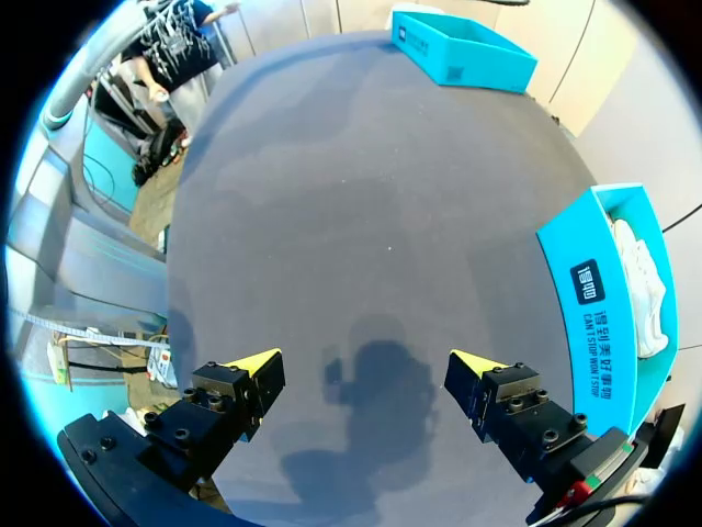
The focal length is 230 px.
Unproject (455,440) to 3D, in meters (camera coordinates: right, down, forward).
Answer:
(0.119, 0.228, 0.230)

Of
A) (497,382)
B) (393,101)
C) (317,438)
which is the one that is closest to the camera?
(497,382)

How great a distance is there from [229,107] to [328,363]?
0.67m

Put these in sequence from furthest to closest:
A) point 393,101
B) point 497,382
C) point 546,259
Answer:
point 393,101 > point 546,259 > point 497,382

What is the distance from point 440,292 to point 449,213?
0.382ft

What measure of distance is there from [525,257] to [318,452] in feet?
1.34

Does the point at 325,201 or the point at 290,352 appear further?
the point at 325,201

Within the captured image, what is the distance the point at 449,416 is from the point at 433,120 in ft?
1.63

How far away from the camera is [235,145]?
379mm

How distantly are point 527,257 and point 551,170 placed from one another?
23.7 cm

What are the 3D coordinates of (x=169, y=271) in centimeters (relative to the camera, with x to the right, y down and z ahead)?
(-36.5, 0.3, 31.2)

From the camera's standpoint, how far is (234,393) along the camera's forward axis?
0.06m

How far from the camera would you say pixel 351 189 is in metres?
0.33

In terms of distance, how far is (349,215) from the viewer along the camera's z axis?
31.8 centimetres

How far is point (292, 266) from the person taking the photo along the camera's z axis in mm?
303

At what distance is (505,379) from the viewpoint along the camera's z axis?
70mm

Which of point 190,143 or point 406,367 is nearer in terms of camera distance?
point 406,367

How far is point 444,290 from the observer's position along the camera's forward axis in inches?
11.20

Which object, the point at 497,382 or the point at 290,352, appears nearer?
the point at 497,382

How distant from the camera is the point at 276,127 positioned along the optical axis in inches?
15.03

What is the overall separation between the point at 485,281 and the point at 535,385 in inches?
9.46

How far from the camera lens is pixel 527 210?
0.31 meters

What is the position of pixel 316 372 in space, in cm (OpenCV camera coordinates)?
(-6.3, 12.9, 26.5)
